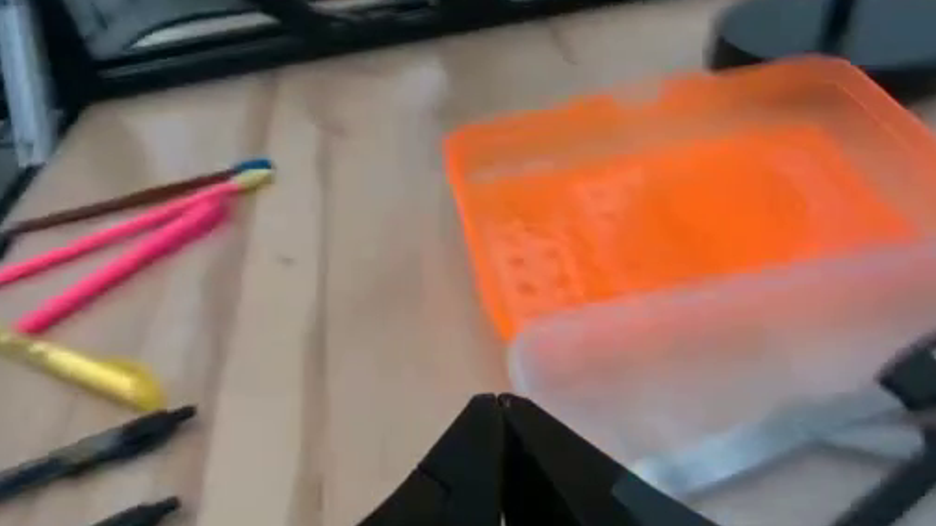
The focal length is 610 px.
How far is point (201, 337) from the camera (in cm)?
29.4
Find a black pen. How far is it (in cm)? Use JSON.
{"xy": [127, 441], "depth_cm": 24.5}
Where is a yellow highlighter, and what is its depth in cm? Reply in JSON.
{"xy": [119, 378], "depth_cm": 26.8}
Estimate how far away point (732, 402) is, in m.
0.210
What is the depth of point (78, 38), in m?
0.516
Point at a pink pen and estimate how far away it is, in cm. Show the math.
Pixel: (205, 214)
Edges: (26, 332), (223, 202)
Span in the image = √((223 − 26)² + (332 − 202)²) = 236 px
Actual span ≈ 12.7 cm
Distance from the camera = focal length × actual span ÷ span in the image = 610 × 12.7 ÷ 236 = 32.8 cm
